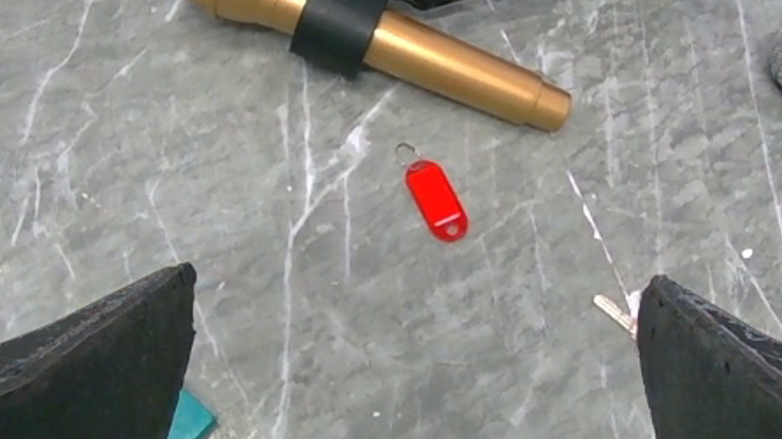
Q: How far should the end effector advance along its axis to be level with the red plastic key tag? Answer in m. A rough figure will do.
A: 0.19
